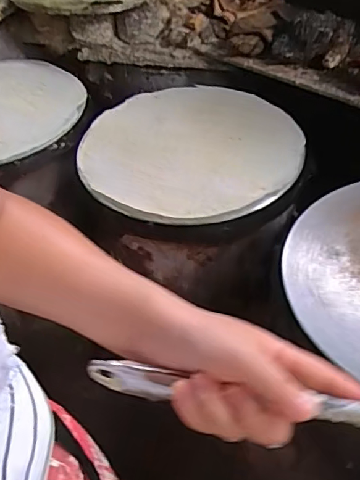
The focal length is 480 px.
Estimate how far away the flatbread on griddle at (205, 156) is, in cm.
80.6
